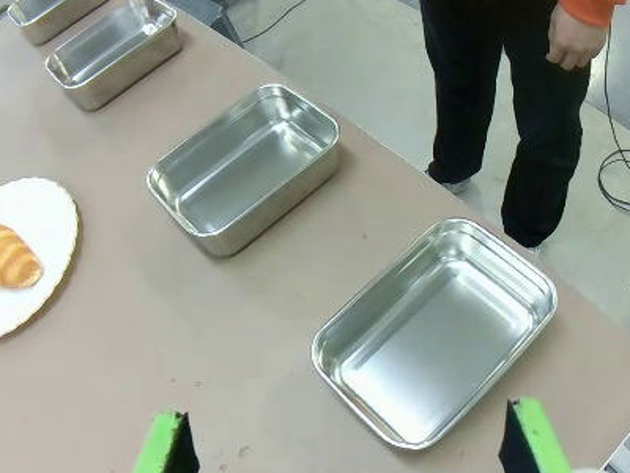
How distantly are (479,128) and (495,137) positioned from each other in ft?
1.10

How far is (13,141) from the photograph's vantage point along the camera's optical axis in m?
0.73

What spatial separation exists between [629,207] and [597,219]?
0.12m

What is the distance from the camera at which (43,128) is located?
73.2 cm

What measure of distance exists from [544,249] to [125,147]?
3.752ft

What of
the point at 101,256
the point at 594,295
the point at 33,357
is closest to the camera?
the point at 33,357

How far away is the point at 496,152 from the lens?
1650 millimetres

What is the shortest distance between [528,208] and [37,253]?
1.09 metres

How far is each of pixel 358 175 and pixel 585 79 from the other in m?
0.63

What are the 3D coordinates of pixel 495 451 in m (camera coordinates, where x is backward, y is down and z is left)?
(-0.414, 0.169, -0.143)

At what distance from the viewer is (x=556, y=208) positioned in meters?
1.30

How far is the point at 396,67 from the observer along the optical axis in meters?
1.95

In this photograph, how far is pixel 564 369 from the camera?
1.441ft

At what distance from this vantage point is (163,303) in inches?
21.31

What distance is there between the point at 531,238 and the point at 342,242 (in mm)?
993

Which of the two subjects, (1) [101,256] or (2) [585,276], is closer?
(1) [101,256]

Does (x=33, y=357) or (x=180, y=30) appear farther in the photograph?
(x=180, y=30)

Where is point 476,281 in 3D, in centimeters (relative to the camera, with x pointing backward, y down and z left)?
(-49.2, 3.9, -14.4)

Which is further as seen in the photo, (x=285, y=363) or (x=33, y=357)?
(x=33, y=357)

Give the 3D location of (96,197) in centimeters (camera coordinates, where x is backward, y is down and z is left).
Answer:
(-63.6, -4.7, 25.6)

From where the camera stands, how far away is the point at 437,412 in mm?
442

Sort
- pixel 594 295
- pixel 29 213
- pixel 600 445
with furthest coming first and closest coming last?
pixel 594 295, pixel 29 213, pixel 600 445

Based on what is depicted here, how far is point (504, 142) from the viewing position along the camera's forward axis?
5.472ft
